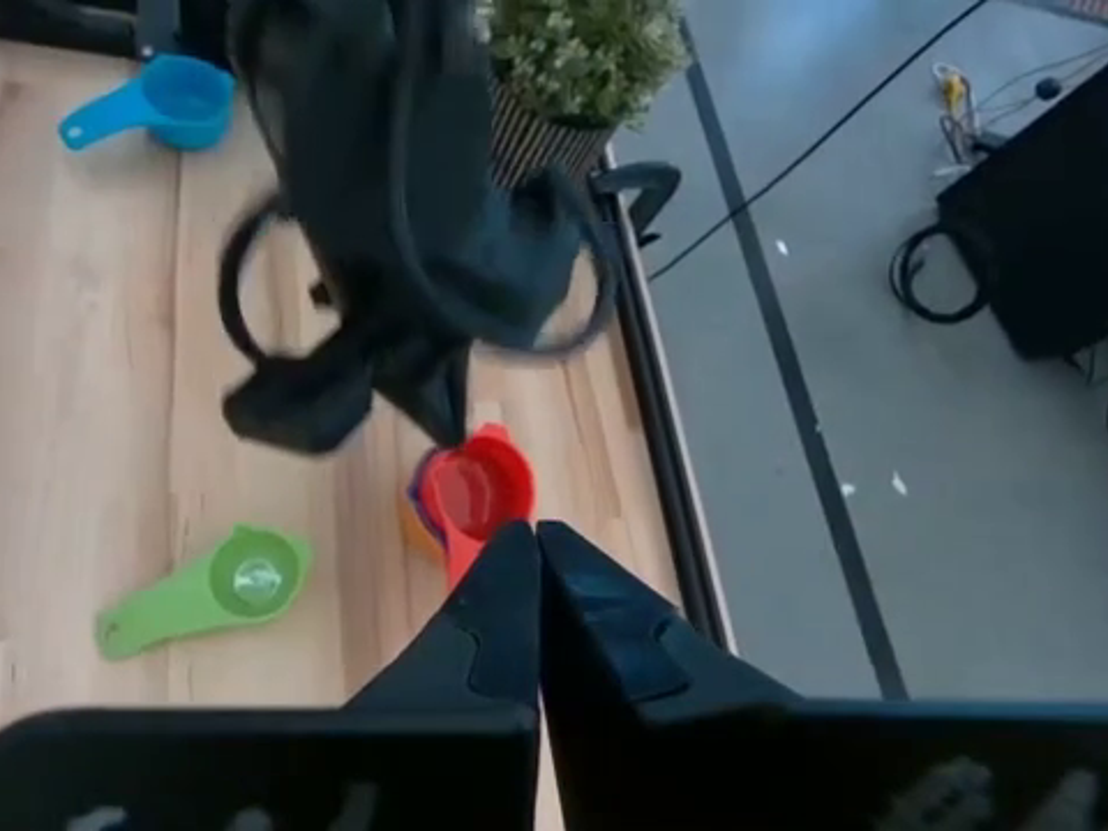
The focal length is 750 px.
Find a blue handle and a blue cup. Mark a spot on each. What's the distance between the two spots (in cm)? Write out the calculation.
Blue handle: at (116, 111), depth ≈ 58.1 cm
Blue cup: at (174, 102), depth ≈ 61.0 cm
Offset across the image ≈ 3.9 cm
Depth offset = 61.0 - 58.1 = 2.9 cm
Straight-line distance = √(offset across the image² + depth offset²) = √(3.9² + 2.9²) = 4.9 cm
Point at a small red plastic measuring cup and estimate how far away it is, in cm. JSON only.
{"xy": [476, 476], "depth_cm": 53.9}
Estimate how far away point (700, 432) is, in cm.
184.5
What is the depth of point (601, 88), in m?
0.584
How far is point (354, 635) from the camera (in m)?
0.516
